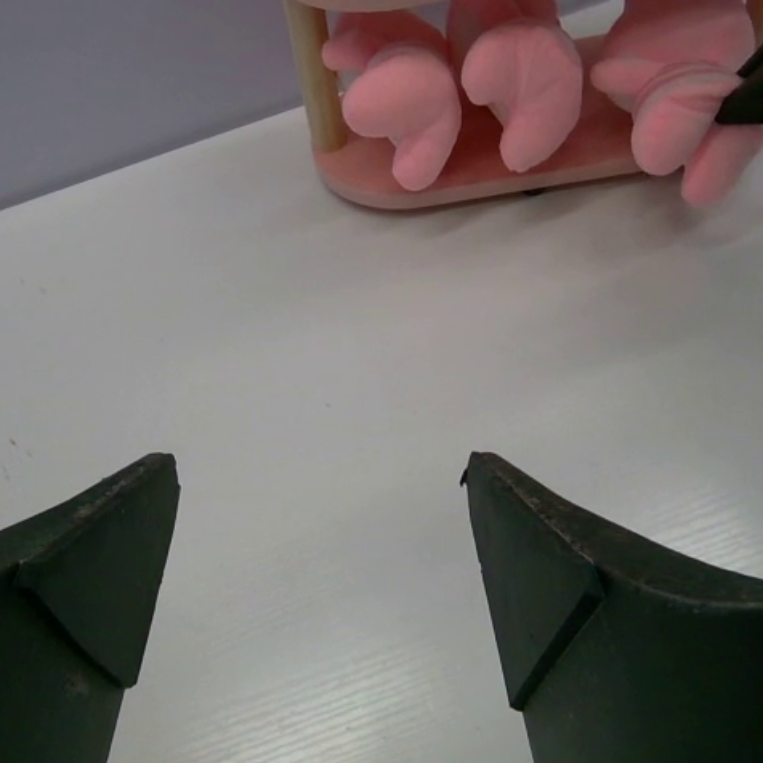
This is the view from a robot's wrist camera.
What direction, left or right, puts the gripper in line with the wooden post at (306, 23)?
left
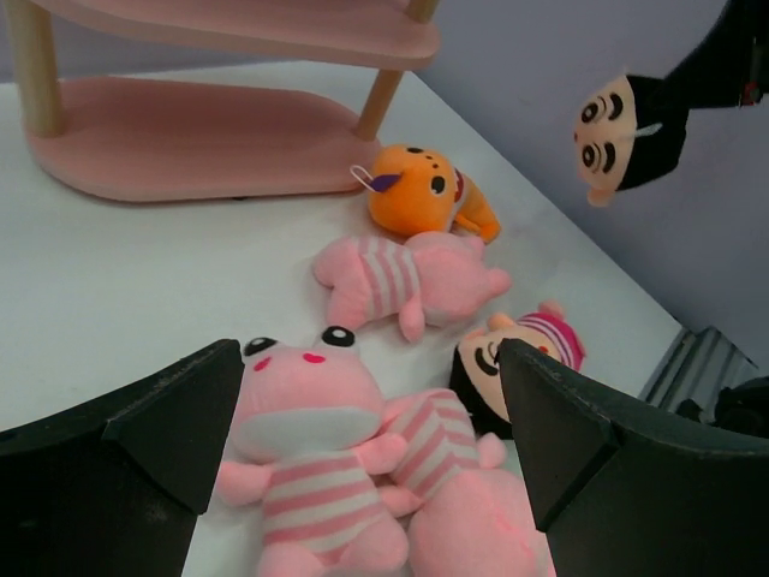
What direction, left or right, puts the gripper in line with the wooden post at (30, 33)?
left
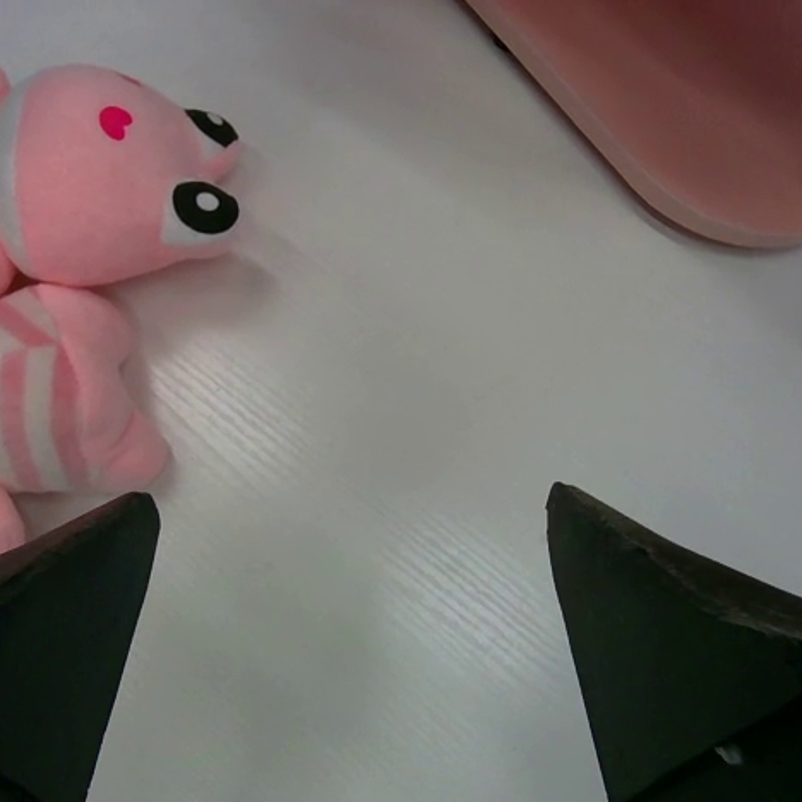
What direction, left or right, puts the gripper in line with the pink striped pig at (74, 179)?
left
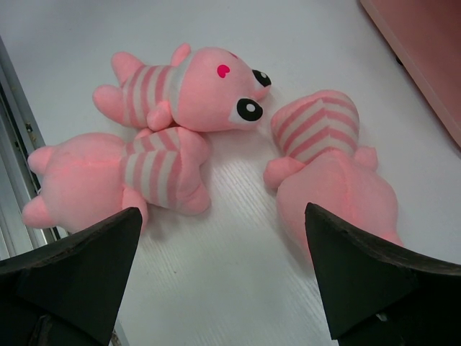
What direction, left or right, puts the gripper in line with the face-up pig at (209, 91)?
left
